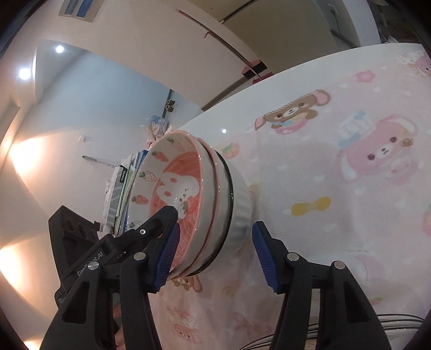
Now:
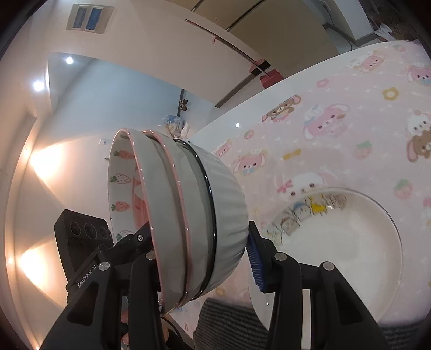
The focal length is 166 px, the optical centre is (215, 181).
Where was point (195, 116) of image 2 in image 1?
[180, 118]
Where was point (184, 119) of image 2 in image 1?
[168, 121]
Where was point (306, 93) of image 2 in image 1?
[336, 89]
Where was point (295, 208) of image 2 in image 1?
hidden
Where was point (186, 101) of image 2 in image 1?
[173, 102]
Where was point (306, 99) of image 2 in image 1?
[339, 98]
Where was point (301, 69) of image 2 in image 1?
hidden
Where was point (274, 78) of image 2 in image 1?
hidden
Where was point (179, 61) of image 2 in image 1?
[167, 57]
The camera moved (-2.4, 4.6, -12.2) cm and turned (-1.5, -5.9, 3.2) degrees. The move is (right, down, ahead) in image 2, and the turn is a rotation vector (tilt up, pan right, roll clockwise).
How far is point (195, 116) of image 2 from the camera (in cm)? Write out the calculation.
Same point in image 1: (180, 118)
Lens distortion: too large to triangulate
Depth ≈ 252.4 cm
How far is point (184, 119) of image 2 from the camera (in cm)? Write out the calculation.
Same point in image 1: (168, 121)
Lens distortion: too large to triangulate
Depth ≈ 295.0 cm
